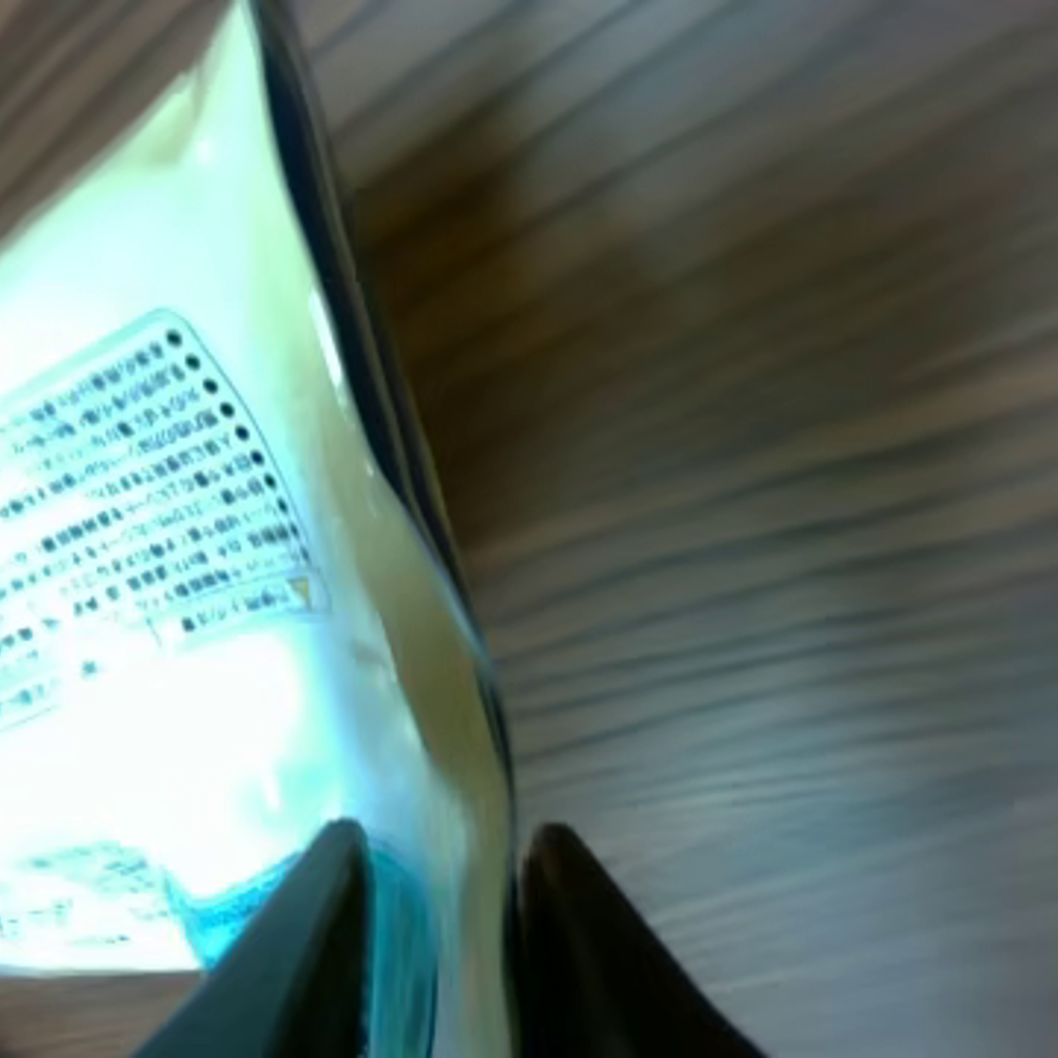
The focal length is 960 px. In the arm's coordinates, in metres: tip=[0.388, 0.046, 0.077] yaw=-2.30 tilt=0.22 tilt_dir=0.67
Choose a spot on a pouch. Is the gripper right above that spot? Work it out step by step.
Pouch: at (39, 677)
Where the gripper would land: (547, 544)
Offset right in the picture ≈ -0.078 m
Offset up in the picture ≈ -0.015 m
Picture right, in the arm's axes = (cos(yaw), sin(yaw)) = (cos(-2.30), sin(-2.30)) = (-0.666, -0.746)
Picture up, in the arm's axes = (-sin(yaw), cos(yaw)) = (0.746, -0.666)
Move = offset right × picture right + offset up × picture up = -0.078 × (-0.666, -0.746) + (-0.015) × (0.746, -0.666) = (0.041, 0.068) m
Goal = tip + move = (0.388, 0.046) + (0.041, 0.068) = (0.429, 0.114) m
Length of the move = √(0.041² + 0.068²) = 0.079 m
Lined up (within 0.02 m)? 0.079 ≥ 0.02, so no
